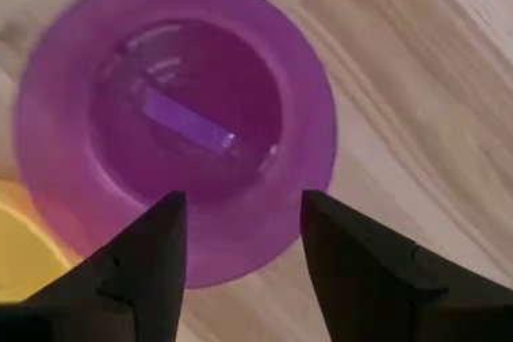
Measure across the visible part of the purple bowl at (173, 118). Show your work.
Actual span ≈ 15.2 cm
Opposite edges: (22, 78), (331, 169)
Apparent span = √((331 - 22)² + (169 - 78)²) = 322 px
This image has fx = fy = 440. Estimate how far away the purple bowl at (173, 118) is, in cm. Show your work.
Depth = focal length · actual span / apparent span = 440 · 15.2 / 322 = 20.8 cm
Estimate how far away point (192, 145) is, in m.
0.21
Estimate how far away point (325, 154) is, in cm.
20.5
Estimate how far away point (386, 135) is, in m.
0.20
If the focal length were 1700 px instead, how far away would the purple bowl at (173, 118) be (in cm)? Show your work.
Depth = focal length · actual span / apparent span = 1700 · 15.2 / 322 = 80.2 cm
